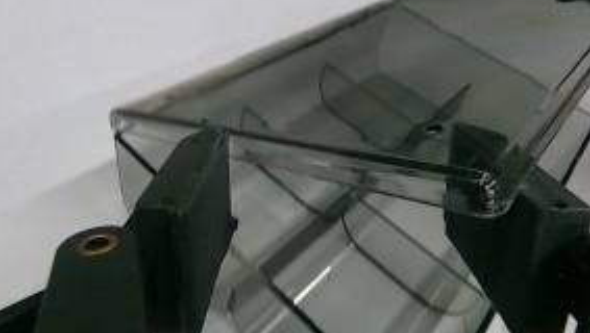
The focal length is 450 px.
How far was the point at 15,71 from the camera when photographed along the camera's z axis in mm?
225

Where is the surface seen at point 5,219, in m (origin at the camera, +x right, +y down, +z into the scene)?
(-0.108, 0.020, 0.171)

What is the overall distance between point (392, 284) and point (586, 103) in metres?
0.231

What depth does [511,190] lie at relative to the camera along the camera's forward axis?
75 millimetres

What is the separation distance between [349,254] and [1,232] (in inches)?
5.20

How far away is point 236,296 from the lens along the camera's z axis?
0.162 m

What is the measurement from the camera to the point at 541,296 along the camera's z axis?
0.072m

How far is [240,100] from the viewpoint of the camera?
183 millimetres

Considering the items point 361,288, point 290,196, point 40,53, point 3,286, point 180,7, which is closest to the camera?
point 3,286

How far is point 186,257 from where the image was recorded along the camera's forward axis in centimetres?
7.2

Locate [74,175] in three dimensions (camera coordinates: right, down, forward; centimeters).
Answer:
(-9.2, 0.4, 19.0)

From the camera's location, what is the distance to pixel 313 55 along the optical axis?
0.209m

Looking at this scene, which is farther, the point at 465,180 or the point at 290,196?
the point at 290,196

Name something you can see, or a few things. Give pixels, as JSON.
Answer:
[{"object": "hinged lid", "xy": [401, 82]}]

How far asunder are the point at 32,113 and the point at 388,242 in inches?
6.77

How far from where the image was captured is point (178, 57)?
0.258 meters

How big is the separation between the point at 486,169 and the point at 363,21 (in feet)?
0.565

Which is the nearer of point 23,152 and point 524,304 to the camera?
point 524,304
